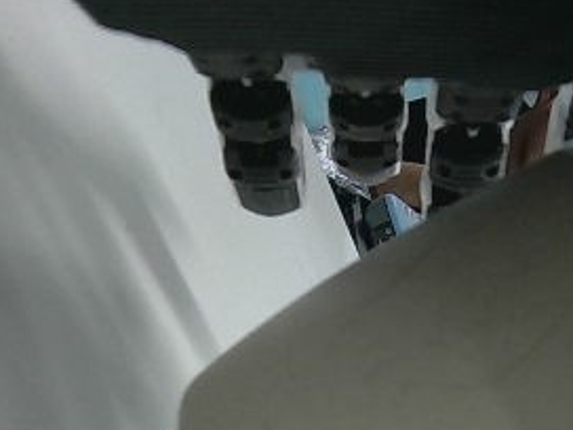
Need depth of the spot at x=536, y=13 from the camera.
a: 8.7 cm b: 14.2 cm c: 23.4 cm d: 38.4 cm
a
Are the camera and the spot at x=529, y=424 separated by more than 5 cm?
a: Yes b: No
a
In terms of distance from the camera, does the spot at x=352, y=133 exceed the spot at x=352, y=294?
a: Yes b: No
a
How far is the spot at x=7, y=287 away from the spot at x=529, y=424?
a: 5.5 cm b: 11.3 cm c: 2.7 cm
b
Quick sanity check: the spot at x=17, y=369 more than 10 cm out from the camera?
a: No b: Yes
b
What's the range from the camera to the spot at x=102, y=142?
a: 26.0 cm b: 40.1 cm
a
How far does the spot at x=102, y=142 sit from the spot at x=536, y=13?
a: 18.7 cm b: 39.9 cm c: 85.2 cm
a
